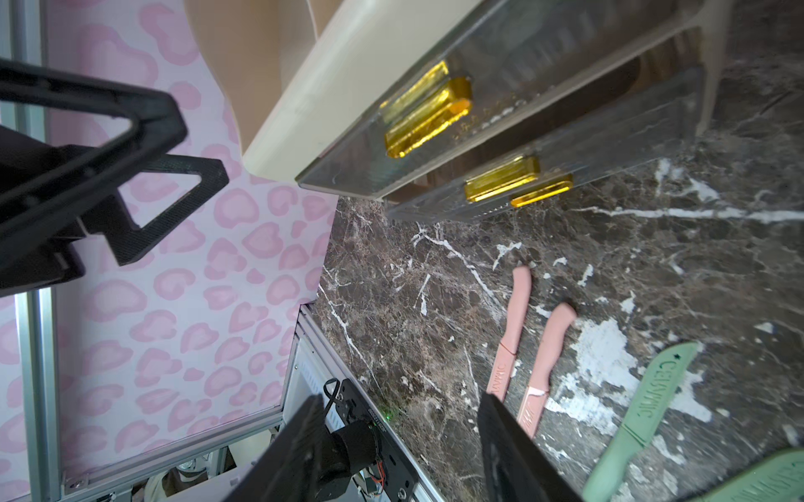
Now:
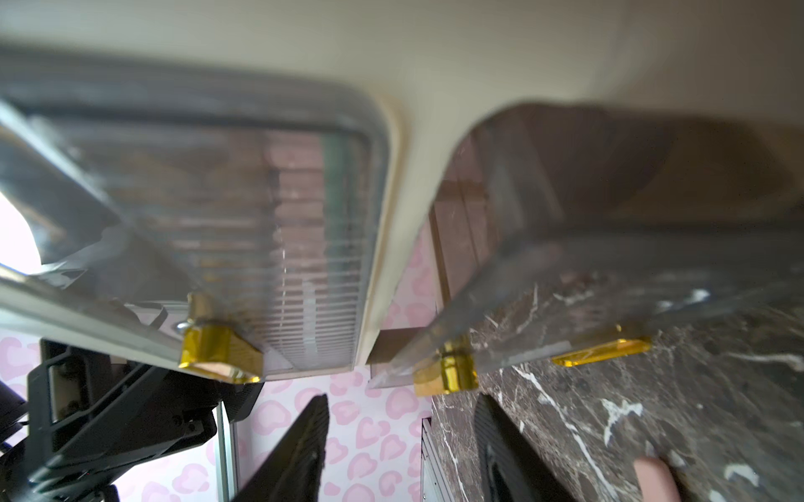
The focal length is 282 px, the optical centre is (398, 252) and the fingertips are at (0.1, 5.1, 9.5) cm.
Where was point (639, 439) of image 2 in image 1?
[515, 260]
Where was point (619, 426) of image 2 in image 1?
[504, 257]
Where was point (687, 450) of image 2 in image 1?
[539, 258]
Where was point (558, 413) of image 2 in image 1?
[462, 261]
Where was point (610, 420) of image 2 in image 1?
[499, 255]
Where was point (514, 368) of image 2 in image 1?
[429, 239]
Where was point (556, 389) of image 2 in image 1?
[464, 246]
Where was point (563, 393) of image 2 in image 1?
[469, 247]
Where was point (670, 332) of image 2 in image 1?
[547, 202]
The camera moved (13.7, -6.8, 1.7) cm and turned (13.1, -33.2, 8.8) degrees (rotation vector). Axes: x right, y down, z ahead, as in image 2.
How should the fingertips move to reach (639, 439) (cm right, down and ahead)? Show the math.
In image 1: (515, 260)
Lens distortion: small
With the camera's turn undone = (515, 260) rotated by (-13.1, 33.2, -8.8) degrees = (831, 306)
Disparity in x = 831 - 639 = 192 px
Pixels from centre = 831 - 398 = 433 px
Depth = (focal length · move right - pixels from centre · move ahead) / disparity = (282 · 13.7 - 433 · 1.7) / 192 = (3863.4 - 736.1) / 192 = 3127.3 / 192 = 16.3 cm
Right of the camera ≈ 14.0 cm
Down from the camera ≈ 10.2 cm
Offset = (right, down, depth) - fingertips = (14.0, 10.2, 16.3) - (0.1, 5.1, 9.5) = (13.9, 5.1, 6.8) cm
Would closing now pinch that exact spot? no
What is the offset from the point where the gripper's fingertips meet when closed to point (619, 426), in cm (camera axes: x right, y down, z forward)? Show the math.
In image 1: (504, 257)
Lens distortion: small
With the camera's turn undone = (504, 257) rotated by (-13.1, 33.2, -8.8) degrees = (799, 302)
Disparity in x = 799 - 619 = 180 px
Pixels from centre = 799 - 398 = 401 px
Depth = (focal length · move right - pixels from centre · move ahead) / disparity = (282 · 13.7 - 401 · 1.7) / 180 = (3863.4 - 681.7) / 180 = 3181.7 / 180 = 17.7 cm
Right of the camera ≈ 13.9 cm
Down from the camera ≈ 10.3 cm
Offset = (right, down, depth) - fingertips = (13.9, 10.3, 17.7) - (0.1, 5.1, 9.5) = (13.8, 5.2, 8.2) cm
Would closing now pinch that exact spot? no
